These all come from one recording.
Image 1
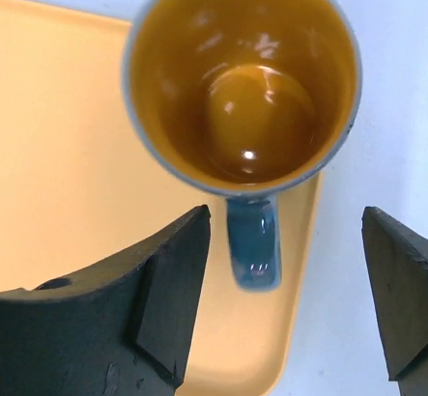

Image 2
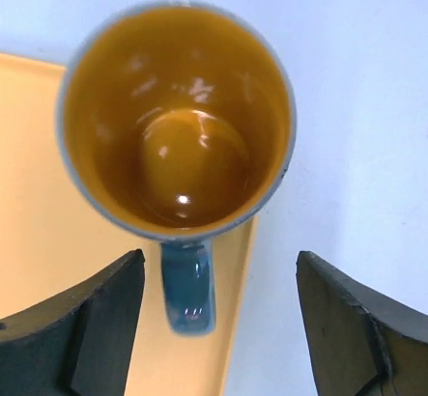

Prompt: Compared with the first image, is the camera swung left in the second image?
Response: no

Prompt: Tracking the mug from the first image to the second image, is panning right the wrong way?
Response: yes

